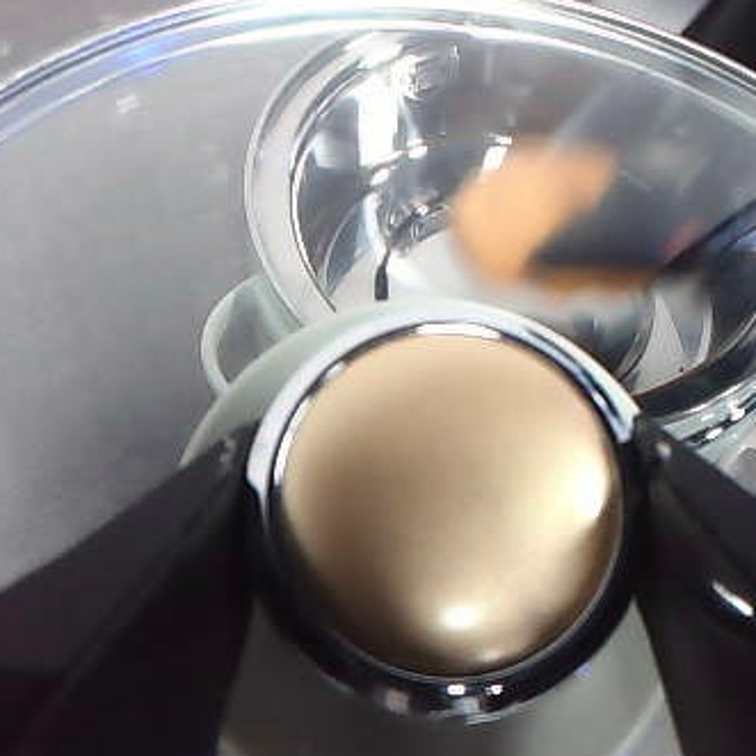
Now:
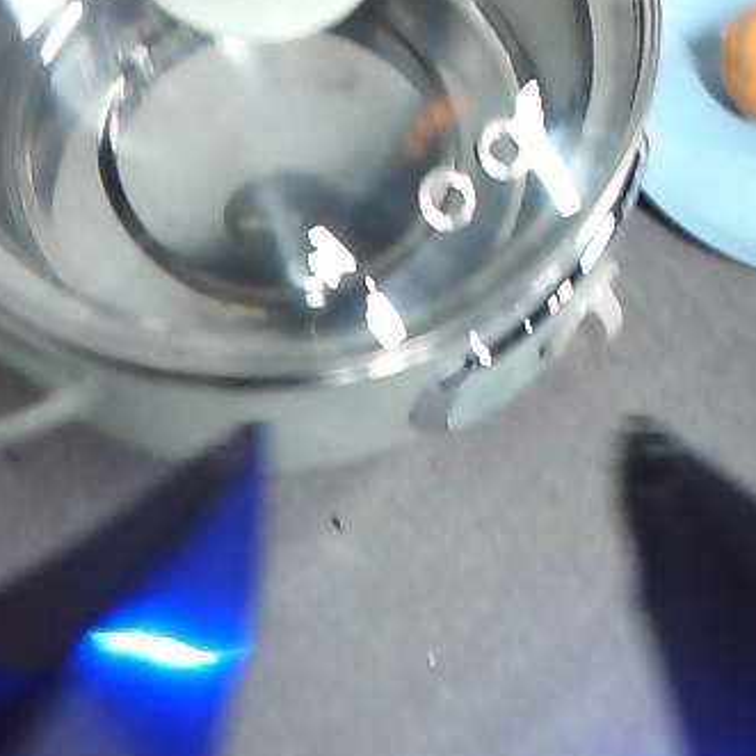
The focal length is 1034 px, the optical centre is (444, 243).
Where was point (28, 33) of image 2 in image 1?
[363, 167]
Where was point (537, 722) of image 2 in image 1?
out of view
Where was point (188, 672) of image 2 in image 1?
moved
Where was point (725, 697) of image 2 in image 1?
on the gripper
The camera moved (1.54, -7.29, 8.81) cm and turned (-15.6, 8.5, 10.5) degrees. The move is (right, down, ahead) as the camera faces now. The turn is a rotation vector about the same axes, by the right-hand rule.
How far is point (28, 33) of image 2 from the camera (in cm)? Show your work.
Same point in image 1: (363, 167)
Lens distortion: small
Corrected for the turn = (363, 167) rotated by (15.6, -8.5, -10.5) degrees = (155, -101)
Shift in y = -101 - 33 = -134 px
Pixels from centre = -101 - 243 = -344 px
Depth = (focal length * move down - pixels from centre * move ahead) / shift = (1034 * (-7.29) - (-344) * 8.81) / (-134) = (-7537.86 - (-3030.64)) / (-134) = -4507.22 / (-134) = 33.6 cm
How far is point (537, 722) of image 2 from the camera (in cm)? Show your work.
Same point in image 1: out of view, so can't triangulate
Depth by eye ≈ 37.8 cm
